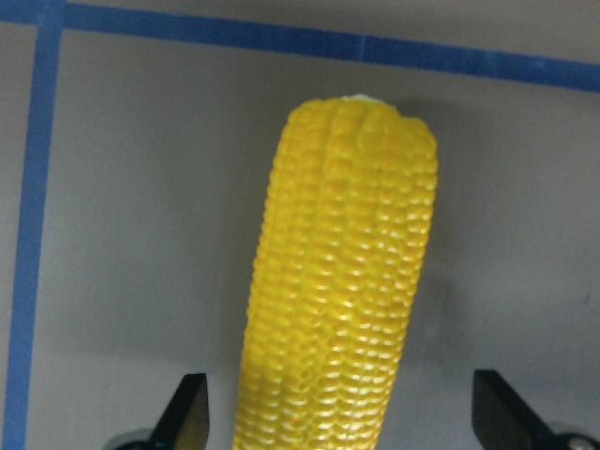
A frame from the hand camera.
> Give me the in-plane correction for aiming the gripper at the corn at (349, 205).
right 0 mm, then up 67 mm
